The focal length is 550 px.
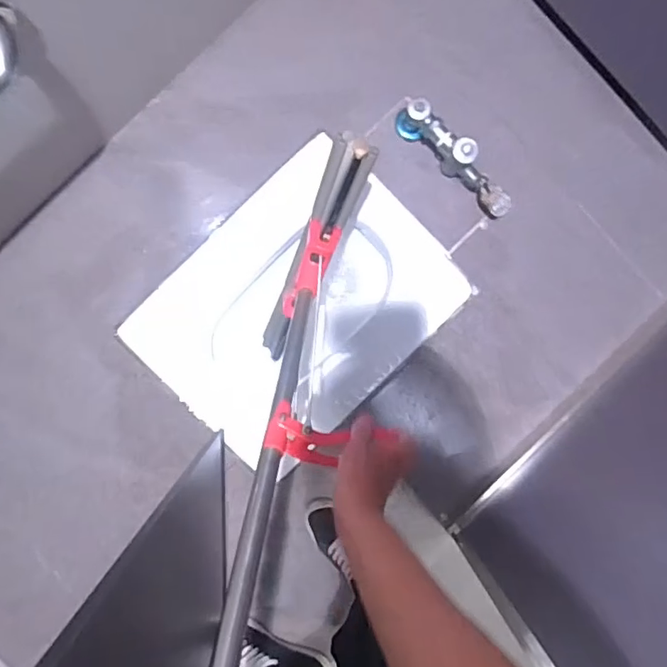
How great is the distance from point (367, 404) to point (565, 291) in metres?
0.436

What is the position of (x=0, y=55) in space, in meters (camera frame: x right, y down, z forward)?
(-0.364, -0.303, 0.595)

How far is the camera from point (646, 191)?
105.3cm

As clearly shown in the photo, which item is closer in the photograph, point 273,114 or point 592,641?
point 592,641

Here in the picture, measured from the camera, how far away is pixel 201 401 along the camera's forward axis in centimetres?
106.9

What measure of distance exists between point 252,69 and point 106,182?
1.119 feet

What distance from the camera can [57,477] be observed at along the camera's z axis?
1024mm

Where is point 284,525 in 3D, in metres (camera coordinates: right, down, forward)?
(-0.093, 0.368, 1.045)

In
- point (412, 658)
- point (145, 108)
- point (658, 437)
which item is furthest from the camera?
point (145, 108)

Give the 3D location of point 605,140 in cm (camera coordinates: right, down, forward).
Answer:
(51.9, -36.7, 103.9)

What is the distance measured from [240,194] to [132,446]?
517mm

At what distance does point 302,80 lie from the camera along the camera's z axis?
3.391 ft

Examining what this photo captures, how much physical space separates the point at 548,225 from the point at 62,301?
0.920 meters

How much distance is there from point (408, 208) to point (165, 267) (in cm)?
46.9

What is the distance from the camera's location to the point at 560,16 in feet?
3.351

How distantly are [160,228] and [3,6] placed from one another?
439 millimetres

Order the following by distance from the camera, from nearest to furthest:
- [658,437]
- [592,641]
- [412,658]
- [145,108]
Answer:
1. [412,658]
2. [592,641]
3. [658,437]
4. [145,108]

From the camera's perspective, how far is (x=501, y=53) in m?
1.039

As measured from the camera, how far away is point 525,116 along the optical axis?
3.391 feet

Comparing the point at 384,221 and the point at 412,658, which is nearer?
the point at 412,658

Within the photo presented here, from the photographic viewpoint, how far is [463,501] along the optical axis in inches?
41.35

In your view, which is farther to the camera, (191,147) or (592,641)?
(191,147)

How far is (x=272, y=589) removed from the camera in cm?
104.7
